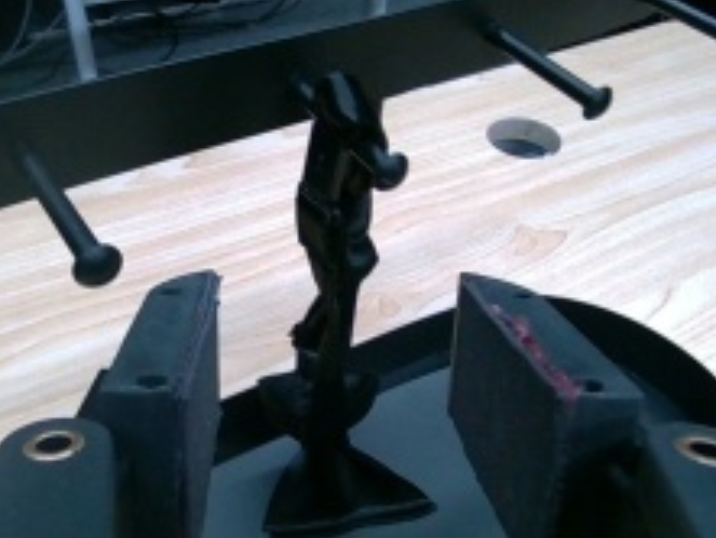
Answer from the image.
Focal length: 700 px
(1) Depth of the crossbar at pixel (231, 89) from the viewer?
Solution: 162mm
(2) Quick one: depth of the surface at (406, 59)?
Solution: 190mm
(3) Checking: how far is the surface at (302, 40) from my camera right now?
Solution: 166mm
